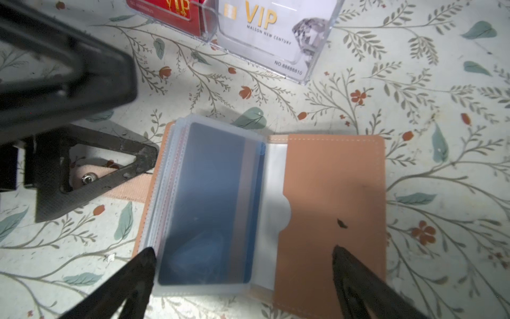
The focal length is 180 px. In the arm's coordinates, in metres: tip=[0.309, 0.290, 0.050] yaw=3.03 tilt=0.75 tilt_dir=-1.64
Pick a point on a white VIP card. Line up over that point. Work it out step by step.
White VIP card: pixel (275, 32)
Spot straight below the gripper: (245, 250)
Offset right in the picture ≈ 0.025 m
Offset up in the picture ≈ 0.146 m
Picture right, in the arm's axes = (cos(yaw), sin(yaw)) = (cos(3.03), sin(3.03)) = (-0.994, 0.111)
Picture up, in the arm's axes = (-sin(yaw), cos(yaw)) = (-0.111, -0.994)
Move = offset right · picture right + offset up · picture up = 0.025 · (-0.994, 0.111) + 0.146 · (-0.111, -0.994) = (-0.041, -0.142) m
Goal = tip + move = (0.309, 0.290) + (-0.041, -0.142) = (0.268, 0.148) m
Length of the move = √((-0.041)² + (-0.142)²) = 0.148 m
Lined up already (within 0.02 m)? 0.148 ≥ 0.02, so no
